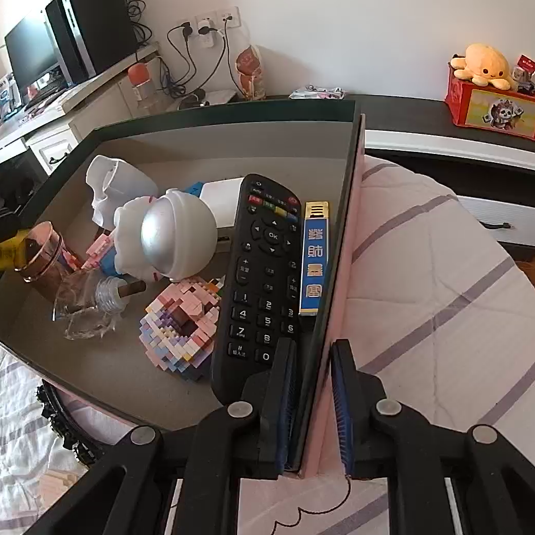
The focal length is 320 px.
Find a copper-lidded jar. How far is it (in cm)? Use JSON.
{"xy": [49, 259], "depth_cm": 16.4}
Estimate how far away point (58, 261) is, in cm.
17.2
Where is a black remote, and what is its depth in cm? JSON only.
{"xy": [260, 297], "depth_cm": 15.4}
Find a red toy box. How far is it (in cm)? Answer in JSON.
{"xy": [512, 113], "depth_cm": 76.2}
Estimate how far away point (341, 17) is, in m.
0.814
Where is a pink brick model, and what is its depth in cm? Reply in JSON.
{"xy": [177, 327], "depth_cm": 15.1}
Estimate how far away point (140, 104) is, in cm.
87.8
